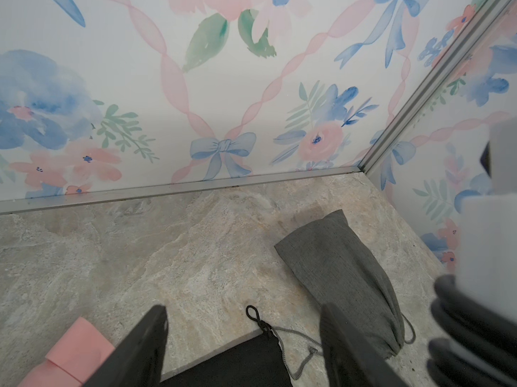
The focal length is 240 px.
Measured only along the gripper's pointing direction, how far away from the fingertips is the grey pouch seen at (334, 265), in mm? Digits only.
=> 229
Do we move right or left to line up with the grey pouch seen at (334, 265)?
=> right
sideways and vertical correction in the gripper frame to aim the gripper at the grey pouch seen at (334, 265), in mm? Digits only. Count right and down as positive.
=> [148, 211]
